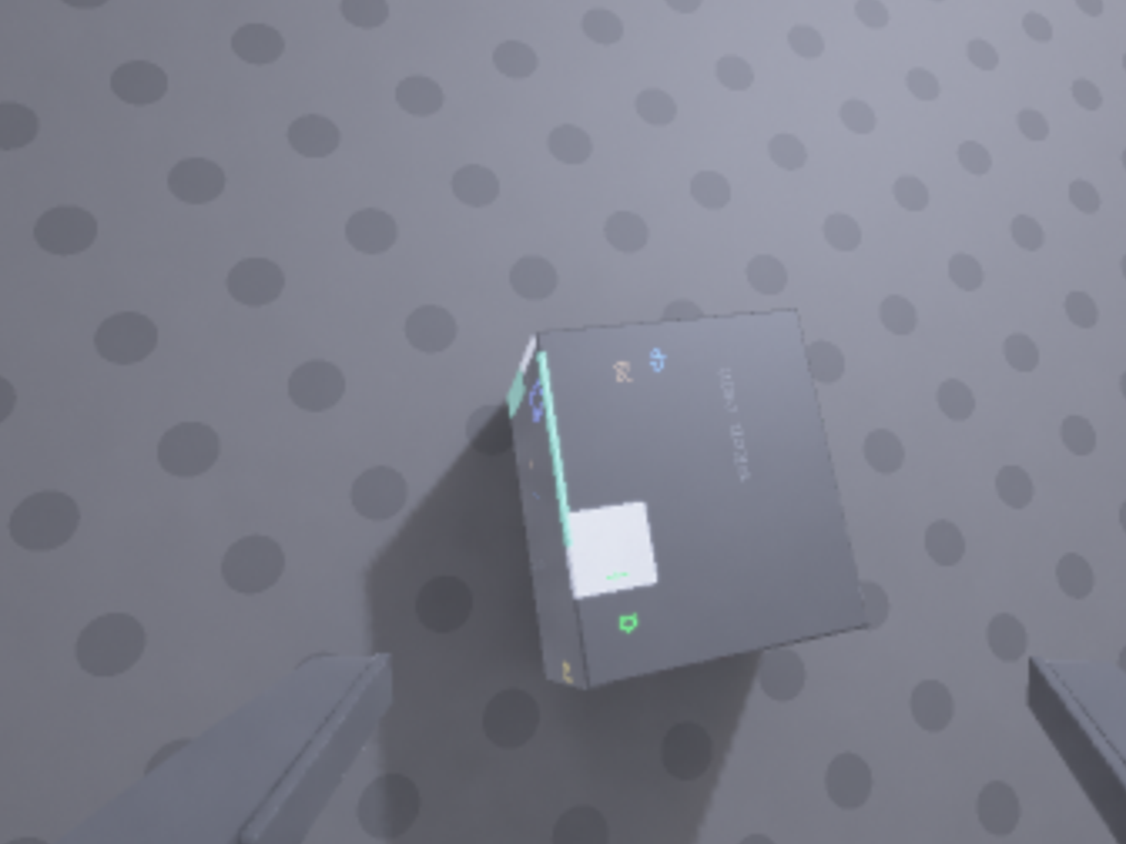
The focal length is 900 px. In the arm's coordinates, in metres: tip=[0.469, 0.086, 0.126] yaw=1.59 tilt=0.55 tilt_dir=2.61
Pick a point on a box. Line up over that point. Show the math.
Box: at (678, 497)
Going straight down, the gripper lands at: (534, 656)
Gap right in the picture ≈ 0.025 m
Gap up in the picture ≈ 0.039 m
Picture right, in the arm's axes = (cos(yaw), sin(yaw)) = (cos(1.59), sin(1.59)) = (-0.019, 1.000)
Picture up, in the arm's axes = (-sin(yaw), cos(yaw)) = (-1.000, -0.019)
Move = gap right × picture right + gap up × picture up = 0.025 × (-0.019, 1.000) + 0.039 × (-1.000, -0.019) = (-0.039, 0.024) m
Target = tip + move = (0.469, 0.086) + (-0.039, 0.024) = (0.430, 0.110) m
Length of the move = √((-0.039)² + 0.024²) = 0.046 m
Lined up before moving (within 0.02 m)? 0.046 ≥ 0.02, so no
